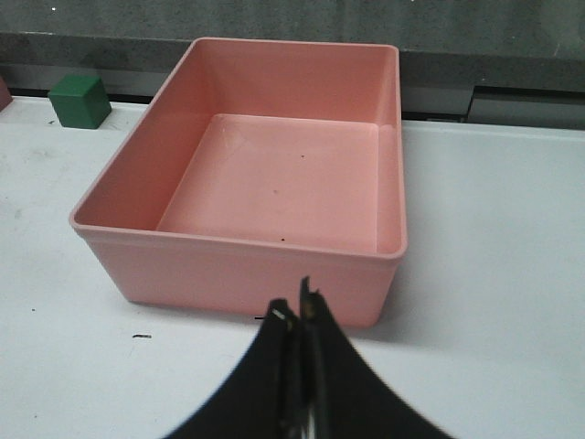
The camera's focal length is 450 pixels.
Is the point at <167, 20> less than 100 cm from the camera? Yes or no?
yes
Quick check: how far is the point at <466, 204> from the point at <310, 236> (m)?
Around 0.171 m.
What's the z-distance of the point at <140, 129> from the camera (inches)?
About 16.2 in.
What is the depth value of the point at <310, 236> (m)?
Maybe 0.443 m.
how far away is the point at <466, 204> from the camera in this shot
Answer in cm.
About 47.4 cm from the camera.
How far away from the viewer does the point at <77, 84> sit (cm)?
About 56.8 cm from the camera.
